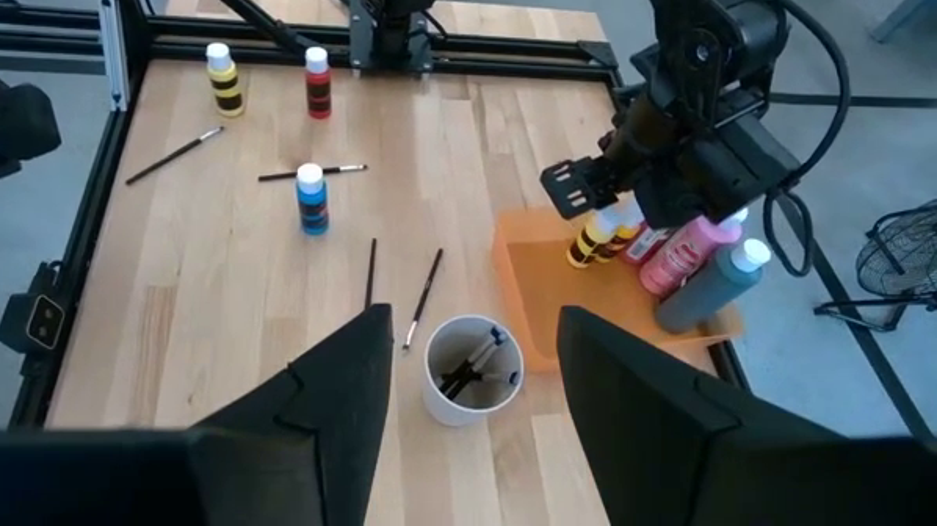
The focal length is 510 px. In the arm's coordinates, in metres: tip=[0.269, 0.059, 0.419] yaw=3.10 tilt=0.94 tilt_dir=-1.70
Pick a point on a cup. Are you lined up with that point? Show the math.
Cup: pixel (461, 332)
Going straight down, the gripper lands at: (387, 511)
Gap right in the picture ≈ 0.055 m
Gap up in the picture ≈ 0.138 m
Picture right, in the arm's axes = (cos(yaw), sin(yaw)) = (cos(3.10), sin(3.10)) = (-0.999, 0.042)
Picture up, in the arm's axes = (-sin(yaw), cos(yaw)) = (-0.042, -0.999)
Move = gap right * picture right + gap up * picture up = 0.055 * (-0.999, 0.042) + 0.138 * (-0.042, -0.999) = (-0.061, -0.136) m
Goal = tip + move = (0.269, 0.059) + (-0.061, -0.136) = (0.208, -0.077) m
Length of the move = sqrt((-0.061)^2 + (-0.136)^2) = 0.149 m
Lined up (within 0.02 m)? 0.149 >= 0.02, so no
